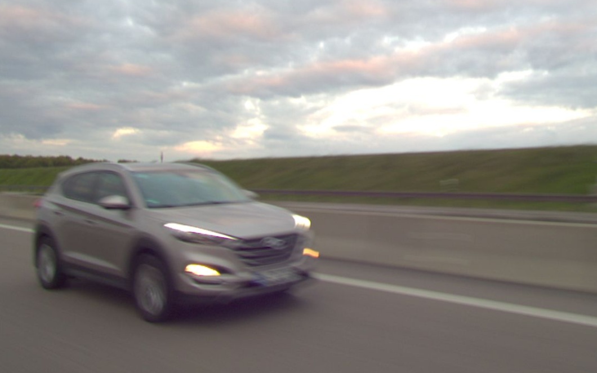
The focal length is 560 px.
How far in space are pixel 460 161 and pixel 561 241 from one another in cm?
2962

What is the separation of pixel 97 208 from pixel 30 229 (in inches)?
35.5

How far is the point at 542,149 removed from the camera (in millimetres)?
32073

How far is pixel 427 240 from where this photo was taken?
827 centimetres

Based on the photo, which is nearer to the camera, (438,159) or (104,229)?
(104,229)

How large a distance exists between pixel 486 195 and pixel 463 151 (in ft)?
21.5

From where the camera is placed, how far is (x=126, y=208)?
9279 mm

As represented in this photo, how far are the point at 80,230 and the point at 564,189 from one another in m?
25.9

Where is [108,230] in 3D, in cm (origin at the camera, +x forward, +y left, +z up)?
(872, 279, -63)

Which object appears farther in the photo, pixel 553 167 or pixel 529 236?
pixel 553 167

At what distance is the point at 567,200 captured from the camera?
78.0 ft

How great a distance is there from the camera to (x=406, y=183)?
3604 centimetres

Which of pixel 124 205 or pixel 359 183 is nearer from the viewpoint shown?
pixel 124 205

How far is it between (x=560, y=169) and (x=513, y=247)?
25.3m

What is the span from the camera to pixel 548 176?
29.6 metres

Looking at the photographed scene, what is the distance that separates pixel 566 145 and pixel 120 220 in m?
30.1

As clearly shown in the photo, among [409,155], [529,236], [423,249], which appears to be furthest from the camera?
[409,155]

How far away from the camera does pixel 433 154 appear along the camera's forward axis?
38309 millimetres

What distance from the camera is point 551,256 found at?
6.91 metres

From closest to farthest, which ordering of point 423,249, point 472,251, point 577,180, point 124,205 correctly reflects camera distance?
point 472,251 → point 423,249 → point 124,205 → point 577,180

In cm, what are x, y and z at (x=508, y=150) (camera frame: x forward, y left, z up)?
(3487, -1351, 224)

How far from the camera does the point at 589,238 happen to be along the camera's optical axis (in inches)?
257

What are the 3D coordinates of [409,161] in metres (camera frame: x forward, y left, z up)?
(38.75, -7.84, 1.68)
